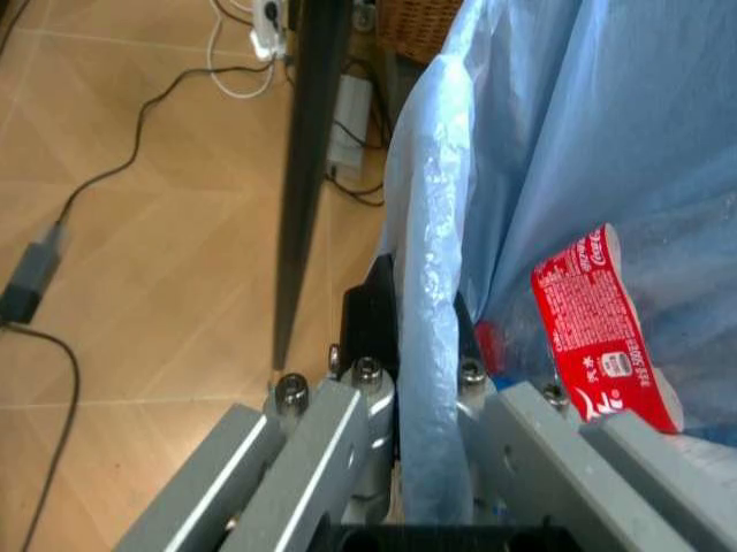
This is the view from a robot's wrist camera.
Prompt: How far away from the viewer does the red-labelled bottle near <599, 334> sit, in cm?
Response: 17.4 cm

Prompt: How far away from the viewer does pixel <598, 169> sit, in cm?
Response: 16.3 cm

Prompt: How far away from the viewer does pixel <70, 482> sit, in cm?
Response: 67.4 cm

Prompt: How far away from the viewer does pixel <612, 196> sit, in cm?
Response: 16.7 cm

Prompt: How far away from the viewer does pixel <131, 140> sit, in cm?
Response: 95.9 cm

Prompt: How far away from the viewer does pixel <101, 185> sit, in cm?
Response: 89.8 cm

